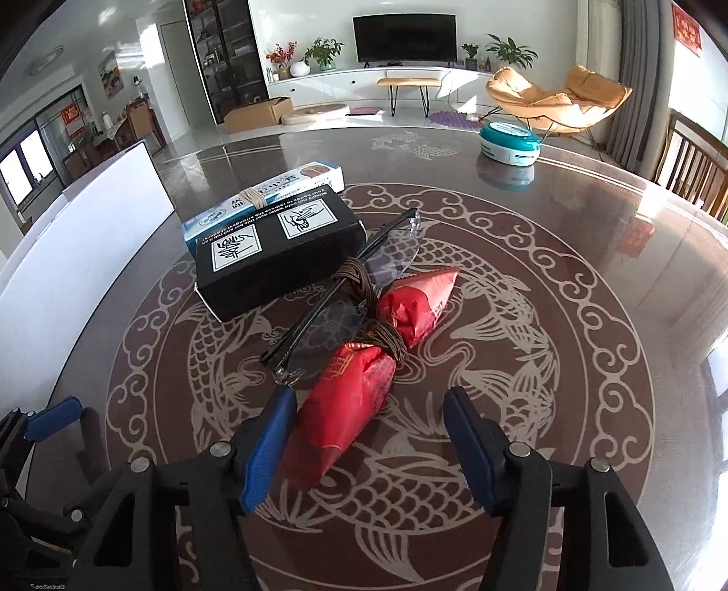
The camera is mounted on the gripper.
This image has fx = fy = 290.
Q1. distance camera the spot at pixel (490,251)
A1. 18.9 centimeters

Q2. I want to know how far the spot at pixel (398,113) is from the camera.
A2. 208.1 centimeters

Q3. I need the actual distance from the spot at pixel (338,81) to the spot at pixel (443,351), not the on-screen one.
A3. 283.4 centimeters

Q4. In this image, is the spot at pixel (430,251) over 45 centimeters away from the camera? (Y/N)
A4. N

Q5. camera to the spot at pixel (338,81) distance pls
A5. 214.9 centimeters

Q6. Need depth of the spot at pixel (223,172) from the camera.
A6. 34.9 centimeters

